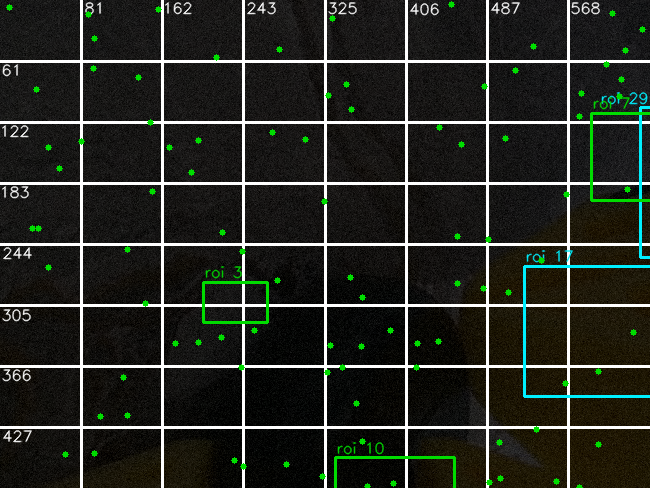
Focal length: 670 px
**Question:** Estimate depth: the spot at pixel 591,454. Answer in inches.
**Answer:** Approximately 3.6 inches.

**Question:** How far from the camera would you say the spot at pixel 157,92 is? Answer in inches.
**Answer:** I'd estimate 3.1 inches.

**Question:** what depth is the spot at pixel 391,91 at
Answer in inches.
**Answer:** Depth: 4.3 inches.

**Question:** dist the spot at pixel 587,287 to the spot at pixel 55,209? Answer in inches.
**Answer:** Straight line: 2.9 inches.

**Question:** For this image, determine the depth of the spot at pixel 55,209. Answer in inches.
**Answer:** That's 2.8 inches.

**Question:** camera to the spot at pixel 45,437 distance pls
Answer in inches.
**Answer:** It's 3.0 inches away.

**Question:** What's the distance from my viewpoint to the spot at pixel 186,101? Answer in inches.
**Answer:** Close to 3.2 inches.

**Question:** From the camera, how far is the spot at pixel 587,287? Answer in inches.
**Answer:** It's roughly 3.9 inches from the lens.

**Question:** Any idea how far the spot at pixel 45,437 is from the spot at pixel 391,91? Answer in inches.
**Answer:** My estimate is 2.8 inches.

